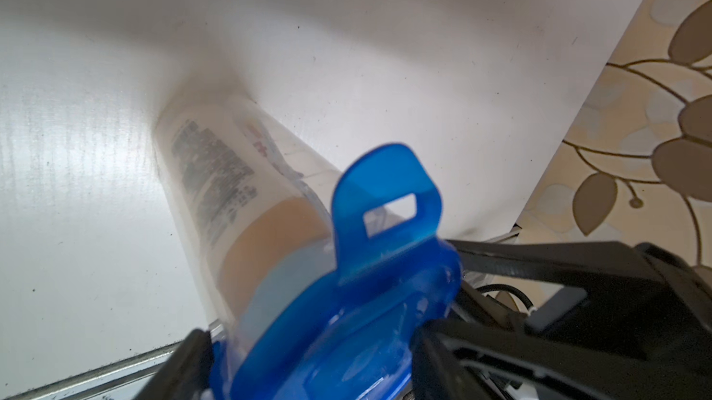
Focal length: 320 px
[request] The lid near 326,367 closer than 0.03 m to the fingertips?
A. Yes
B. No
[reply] A
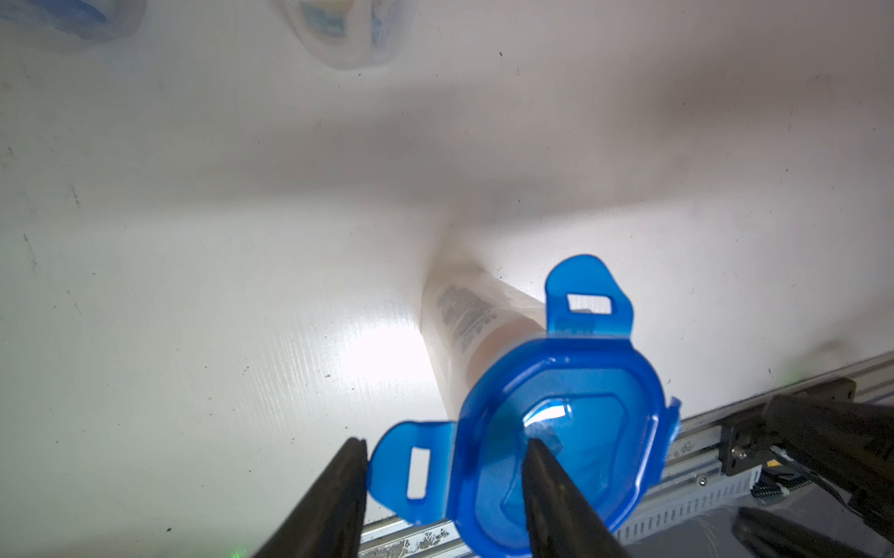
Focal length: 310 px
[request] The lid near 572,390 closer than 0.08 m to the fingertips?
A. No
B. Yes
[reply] B
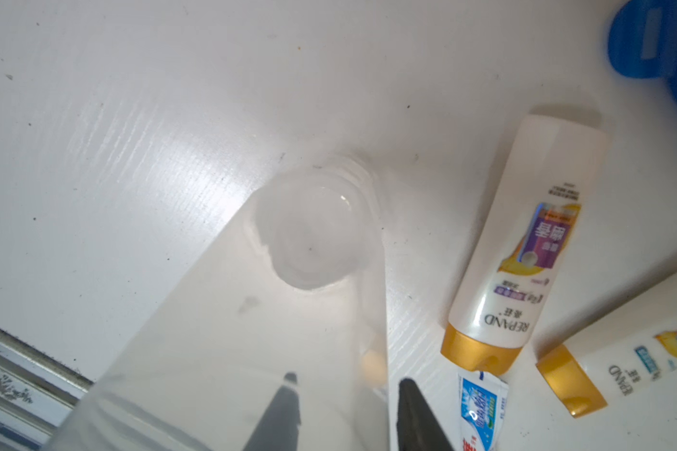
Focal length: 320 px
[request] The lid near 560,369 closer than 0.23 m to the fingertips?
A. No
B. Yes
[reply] B
